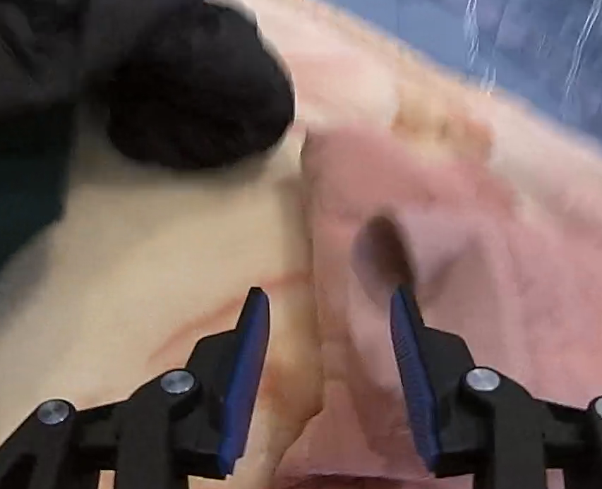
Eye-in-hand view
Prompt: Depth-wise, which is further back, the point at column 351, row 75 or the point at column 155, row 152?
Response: the point at column 351, row 75

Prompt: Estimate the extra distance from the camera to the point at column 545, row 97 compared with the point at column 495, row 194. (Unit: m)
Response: 0.526m

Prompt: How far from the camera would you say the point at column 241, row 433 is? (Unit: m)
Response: 0.082m

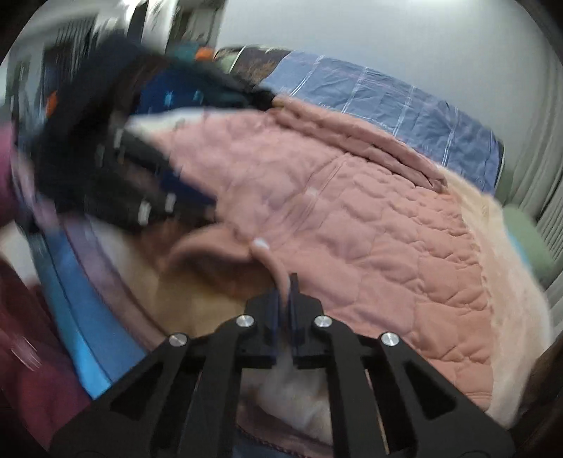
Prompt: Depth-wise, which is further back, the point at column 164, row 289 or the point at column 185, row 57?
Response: the point at column 185, row 57

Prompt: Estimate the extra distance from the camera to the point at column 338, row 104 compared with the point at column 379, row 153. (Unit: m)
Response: 0.693m

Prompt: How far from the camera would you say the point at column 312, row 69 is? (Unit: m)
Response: 1.101m

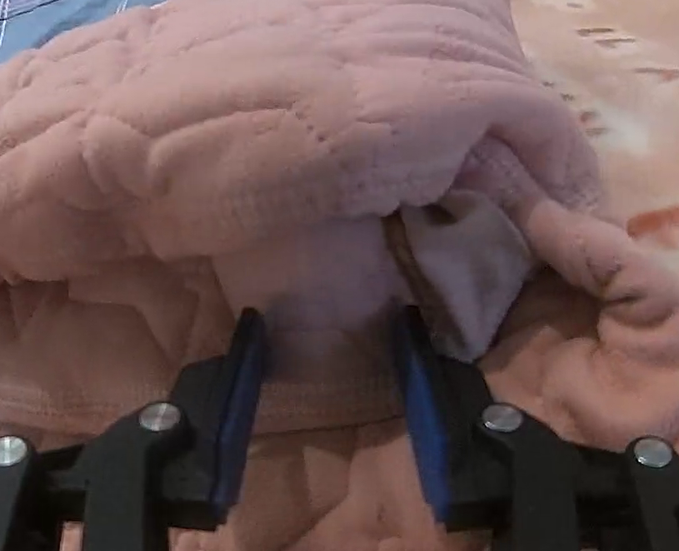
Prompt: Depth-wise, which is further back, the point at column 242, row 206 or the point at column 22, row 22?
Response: the point at column 22, row 22

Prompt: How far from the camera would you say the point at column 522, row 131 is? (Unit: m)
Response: 0.106m

